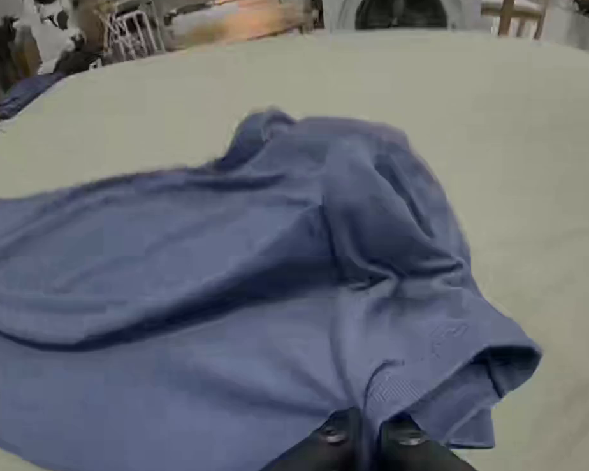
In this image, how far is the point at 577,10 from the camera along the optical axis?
377.2cm

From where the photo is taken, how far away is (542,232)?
0.262 meters

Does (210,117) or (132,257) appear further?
(210,117)

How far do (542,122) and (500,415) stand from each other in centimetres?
40.7

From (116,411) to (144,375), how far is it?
0.034 meters

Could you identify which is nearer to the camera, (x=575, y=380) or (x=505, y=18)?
(x=575, y=380)

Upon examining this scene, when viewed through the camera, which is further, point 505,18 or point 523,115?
point 505,18

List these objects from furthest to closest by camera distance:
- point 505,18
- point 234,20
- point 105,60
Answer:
1. point 105,60
2. point 234,20
3. point 505,18

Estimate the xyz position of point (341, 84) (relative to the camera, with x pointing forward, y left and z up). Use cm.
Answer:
(53.3, -6.7, 23.6)

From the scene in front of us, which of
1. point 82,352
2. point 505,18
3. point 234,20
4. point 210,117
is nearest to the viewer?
point 82,352

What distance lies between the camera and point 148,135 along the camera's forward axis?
0.504 metres

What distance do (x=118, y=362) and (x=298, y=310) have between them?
0.481 feet

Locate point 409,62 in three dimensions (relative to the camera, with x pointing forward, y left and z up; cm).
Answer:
(58.5, -19.4, 31.6)

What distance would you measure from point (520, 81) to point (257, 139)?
0.476 meters

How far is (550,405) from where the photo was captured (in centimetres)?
16.6

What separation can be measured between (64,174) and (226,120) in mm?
258

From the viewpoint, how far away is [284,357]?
22.6 centimetres

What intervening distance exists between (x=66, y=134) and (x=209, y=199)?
0.471 metres

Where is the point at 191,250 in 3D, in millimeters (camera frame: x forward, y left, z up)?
(290, 84, -11)

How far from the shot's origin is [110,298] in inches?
10.76

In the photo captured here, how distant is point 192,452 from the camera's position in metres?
0.195

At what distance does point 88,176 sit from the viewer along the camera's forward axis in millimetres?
451

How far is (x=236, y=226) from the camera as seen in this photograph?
29.5cm
